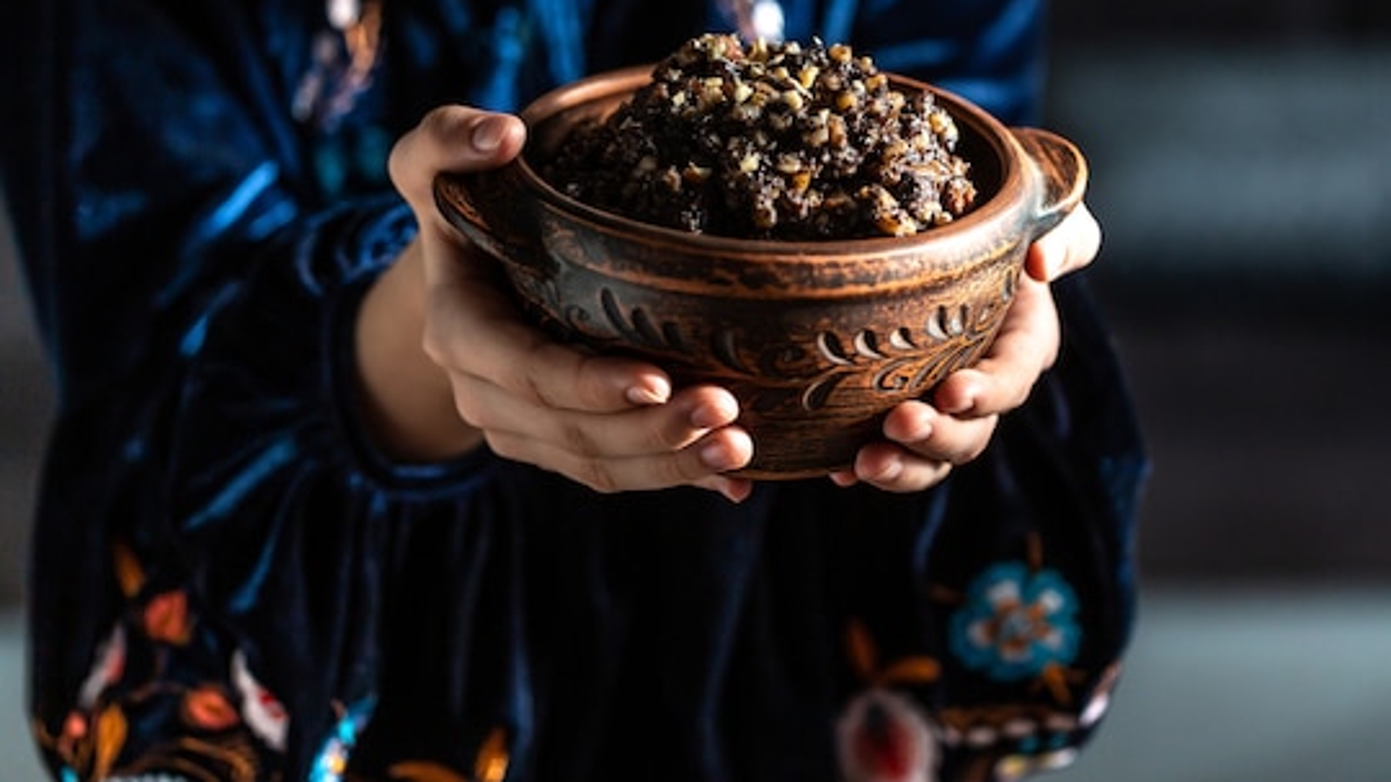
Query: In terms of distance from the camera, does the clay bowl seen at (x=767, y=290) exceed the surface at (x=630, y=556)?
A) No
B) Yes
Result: A
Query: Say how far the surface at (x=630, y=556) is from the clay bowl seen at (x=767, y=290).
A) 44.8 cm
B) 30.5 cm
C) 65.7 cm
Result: B
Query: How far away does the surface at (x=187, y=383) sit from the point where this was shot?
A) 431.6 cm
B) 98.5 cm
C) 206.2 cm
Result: B
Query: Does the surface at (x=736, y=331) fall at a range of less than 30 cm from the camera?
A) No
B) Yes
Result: A
